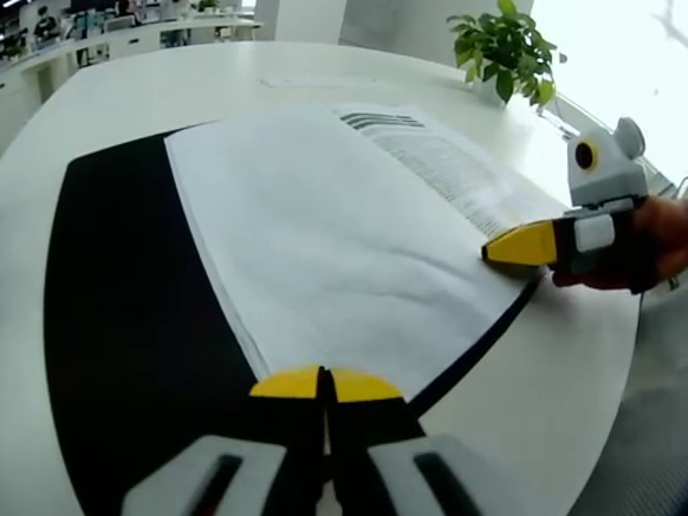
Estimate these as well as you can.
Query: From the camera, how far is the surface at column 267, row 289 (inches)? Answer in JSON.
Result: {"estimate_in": 6}
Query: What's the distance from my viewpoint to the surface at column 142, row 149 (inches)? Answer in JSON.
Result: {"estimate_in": 8}
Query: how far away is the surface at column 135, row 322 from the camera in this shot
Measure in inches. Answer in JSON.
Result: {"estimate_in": 5}
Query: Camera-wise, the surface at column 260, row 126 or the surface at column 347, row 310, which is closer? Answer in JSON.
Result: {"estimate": "surface at column 347, row 310"}
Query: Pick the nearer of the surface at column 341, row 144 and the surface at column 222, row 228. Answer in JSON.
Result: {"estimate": "surface at column 222, row 228"}
